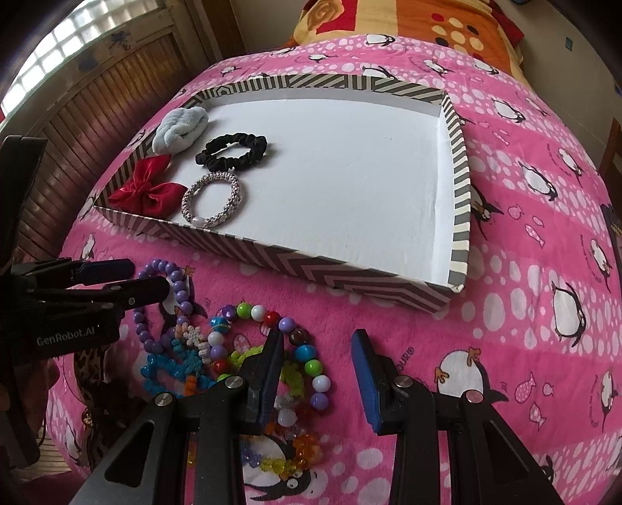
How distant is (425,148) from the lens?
17.5 centimetres

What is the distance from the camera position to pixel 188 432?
0.205 ft

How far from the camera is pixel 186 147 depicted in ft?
0.697

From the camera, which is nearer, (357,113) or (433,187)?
(433,187)

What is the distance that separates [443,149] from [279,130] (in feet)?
0.519

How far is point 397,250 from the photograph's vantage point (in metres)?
0.139

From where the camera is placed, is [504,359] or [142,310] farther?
[142,310]

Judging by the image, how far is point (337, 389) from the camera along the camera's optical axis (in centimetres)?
11.4

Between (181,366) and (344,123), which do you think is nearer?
(181,366)

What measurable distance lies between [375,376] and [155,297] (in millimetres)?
147

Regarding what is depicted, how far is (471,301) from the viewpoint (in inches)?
4.76

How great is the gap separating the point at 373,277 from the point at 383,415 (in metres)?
0.057

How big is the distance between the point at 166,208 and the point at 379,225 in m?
0.174

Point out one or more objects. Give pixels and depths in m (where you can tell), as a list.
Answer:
- black scrunchie (233, 149): 0.206 m
- red bow (145, 190): 0.179 m
- multicoloured bead bracelet (268, 338)
- orange blanket (408, 23)
- wooden panelled wall (97, 116)
- striped box lid (295, 264): 0.119 m

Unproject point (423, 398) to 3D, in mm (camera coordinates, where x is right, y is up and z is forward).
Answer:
(37, -41, 67)

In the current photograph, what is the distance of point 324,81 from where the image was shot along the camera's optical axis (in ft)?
0.674

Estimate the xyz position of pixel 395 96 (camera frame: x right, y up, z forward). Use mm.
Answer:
(89, 193, 194)

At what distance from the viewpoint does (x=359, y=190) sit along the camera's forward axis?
0.161 m
